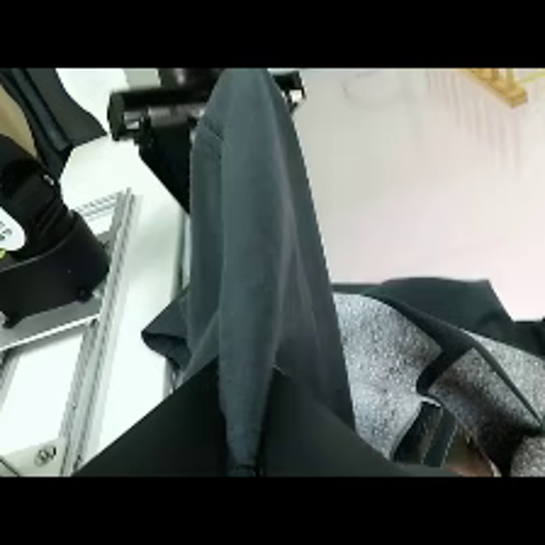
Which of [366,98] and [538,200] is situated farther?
[366,98]

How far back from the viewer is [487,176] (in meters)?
0.598

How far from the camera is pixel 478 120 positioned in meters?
0.689

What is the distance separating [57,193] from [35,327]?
6.55 inches

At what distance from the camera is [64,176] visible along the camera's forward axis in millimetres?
1138

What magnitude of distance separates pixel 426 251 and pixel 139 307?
13.04 inches

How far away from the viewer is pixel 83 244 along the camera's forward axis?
0.698 metres

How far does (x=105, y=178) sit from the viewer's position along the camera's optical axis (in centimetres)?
103.6

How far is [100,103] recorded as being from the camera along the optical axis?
4.044ft

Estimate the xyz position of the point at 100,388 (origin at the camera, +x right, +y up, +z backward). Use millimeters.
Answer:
(-141, -89, -580)

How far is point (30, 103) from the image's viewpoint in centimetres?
130.2

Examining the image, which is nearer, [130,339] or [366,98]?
[130,339]

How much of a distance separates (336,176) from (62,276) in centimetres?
36.8

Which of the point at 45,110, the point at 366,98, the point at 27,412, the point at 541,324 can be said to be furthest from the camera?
the point at 45,110

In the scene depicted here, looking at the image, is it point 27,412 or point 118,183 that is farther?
point 118,183

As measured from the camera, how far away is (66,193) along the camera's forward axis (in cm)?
105.4

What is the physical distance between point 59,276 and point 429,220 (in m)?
0.431

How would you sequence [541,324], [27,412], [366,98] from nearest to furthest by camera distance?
[541,324], [27,412], [366,98]

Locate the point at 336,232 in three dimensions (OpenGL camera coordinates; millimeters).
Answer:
(113, 78, -625)

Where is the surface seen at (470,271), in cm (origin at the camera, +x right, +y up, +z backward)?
(21.1, 2.8, -50.3)

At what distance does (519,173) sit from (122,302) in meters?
0.468

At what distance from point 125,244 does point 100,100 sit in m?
0.582

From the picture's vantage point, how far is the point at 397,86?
2.785 ft
